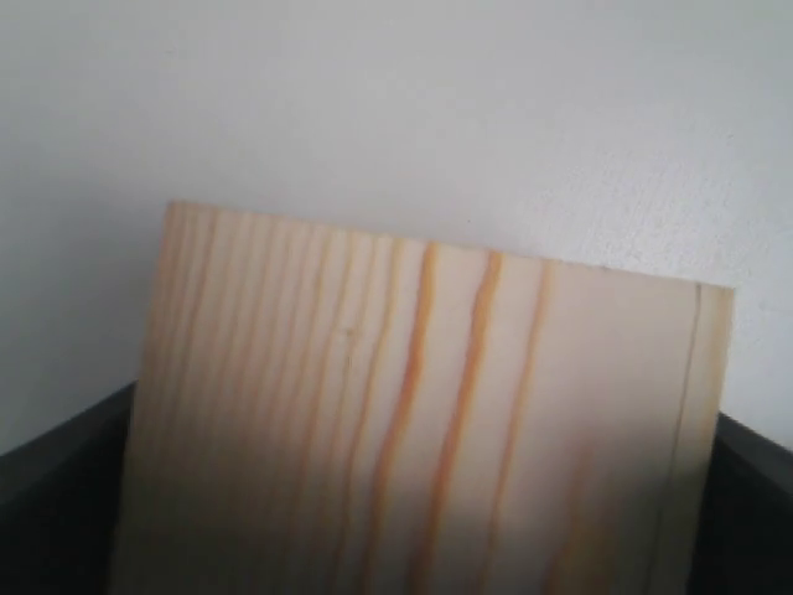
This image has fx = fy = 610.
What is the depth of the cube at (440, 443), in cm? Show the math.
Real size ≈ 7.7 cm
Edge pixels: (135, 396), (703, 484)
Size in pixels = √((703 − 135)² + (484 − 396)²) = 575 px
Depth = focal length × real size ÷ size in pixels = 610 × 7.7 ÷ 575 = 8.2 cm
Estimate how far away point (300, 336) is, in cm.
8.2
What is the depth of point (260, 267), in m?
0.083
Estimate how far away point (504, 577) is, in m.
0.079
